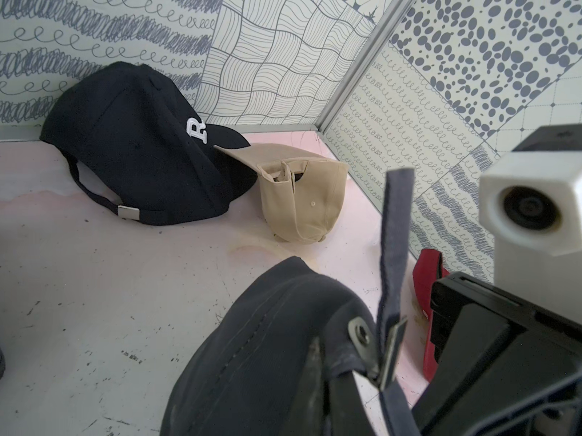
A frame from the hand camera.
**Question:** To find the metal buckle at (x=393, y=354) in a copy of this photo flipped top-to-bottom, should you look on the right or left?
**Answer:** right

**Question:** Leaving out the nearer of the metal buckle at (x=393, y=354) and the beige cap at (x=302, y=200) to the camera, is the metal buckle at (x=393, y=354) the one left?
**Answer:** no

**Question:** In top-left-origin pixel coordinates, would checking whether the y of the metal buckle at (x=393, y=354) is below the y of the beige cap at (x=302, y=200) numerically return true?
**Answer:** no

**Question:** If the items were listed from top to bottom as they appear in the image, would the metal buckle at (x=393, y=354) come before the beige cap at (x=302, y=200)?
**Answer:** no

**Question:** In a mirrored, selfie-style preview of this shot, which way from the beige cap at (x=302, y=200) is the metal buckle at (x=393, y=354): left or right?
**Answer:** left

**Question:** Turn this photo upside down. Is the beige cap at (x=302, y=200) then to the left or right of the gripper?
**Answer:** right

